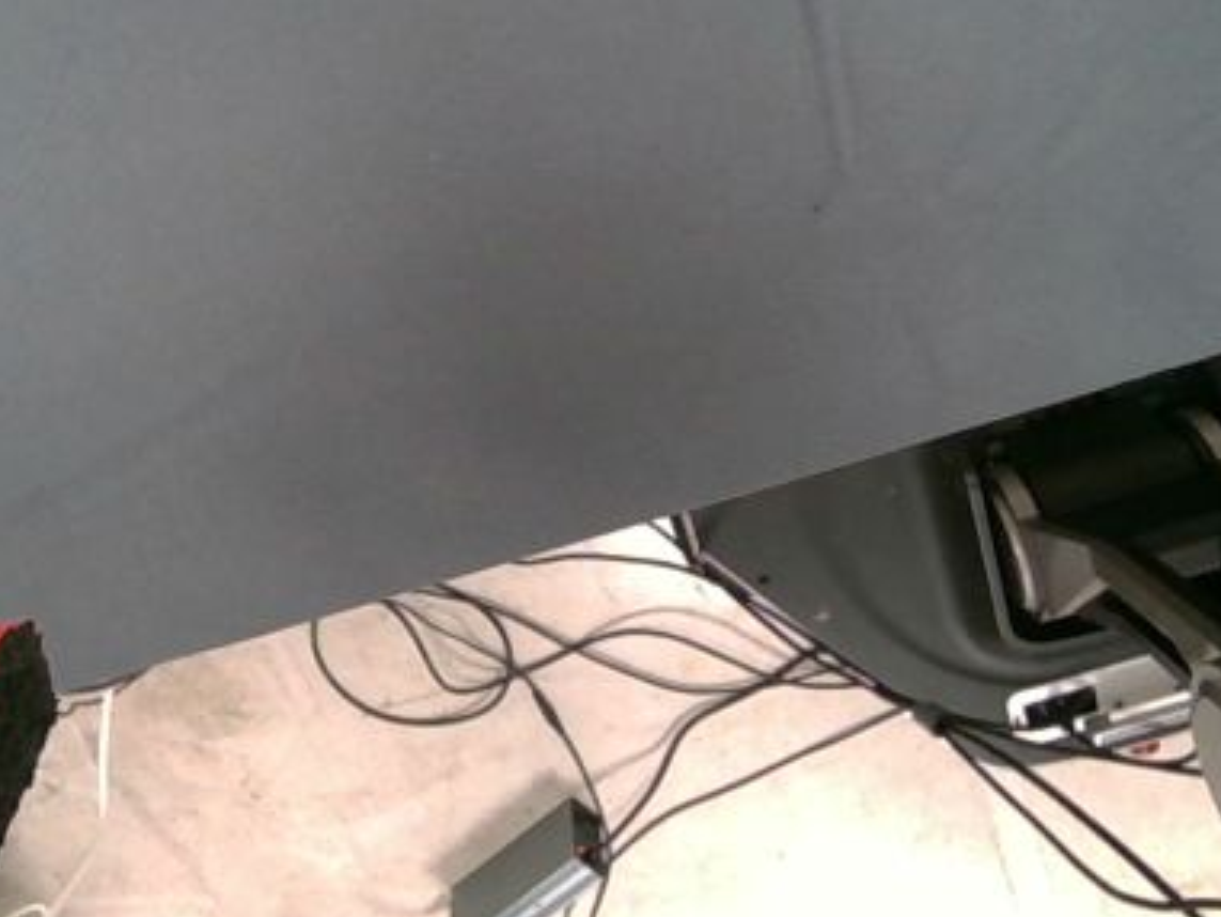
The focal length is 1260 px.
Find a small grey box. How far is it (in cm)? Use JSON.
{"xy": [549, 864], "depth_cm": 160.3}
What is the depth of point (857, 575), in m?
1.072
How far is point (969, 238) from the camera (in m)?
0.296
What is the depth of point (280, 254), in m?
0.291
